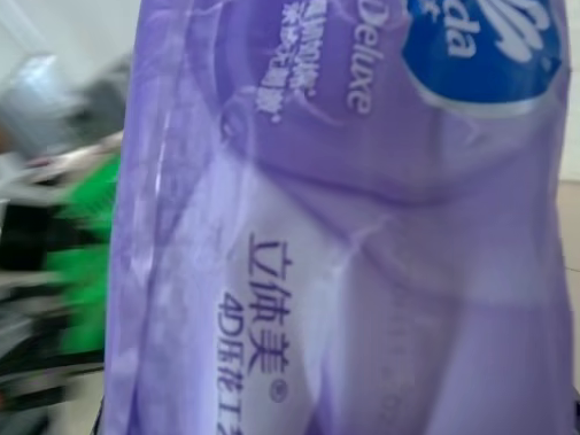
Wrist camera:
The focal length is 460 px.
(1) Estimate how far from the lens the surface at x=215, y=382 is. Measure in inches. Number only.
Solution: 2.3
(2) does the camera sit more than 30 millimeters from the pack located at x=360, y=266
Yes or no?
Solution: yes
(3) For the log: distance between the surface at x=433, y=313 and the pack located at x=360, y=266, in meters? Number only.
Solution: 0.012
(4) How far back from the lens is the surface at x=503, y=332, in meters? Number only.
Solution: 0.063
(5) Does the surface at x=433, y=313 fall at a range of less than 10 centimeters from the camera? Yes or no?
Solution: yes
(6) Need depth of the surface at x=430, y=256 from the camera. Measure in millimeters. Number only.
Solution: 65
